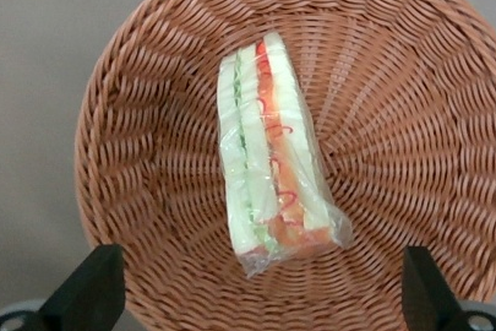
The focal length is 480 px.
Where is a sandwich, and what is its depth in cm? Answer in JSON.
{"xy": [271, 156], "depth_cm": 24.5}
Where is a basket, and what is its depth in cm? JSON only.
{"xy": [446, 156], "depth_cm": 33.6}
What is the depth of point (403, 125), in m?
0.33
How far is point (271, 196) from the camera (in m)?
0.23
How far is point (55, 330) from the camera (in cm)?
11.1
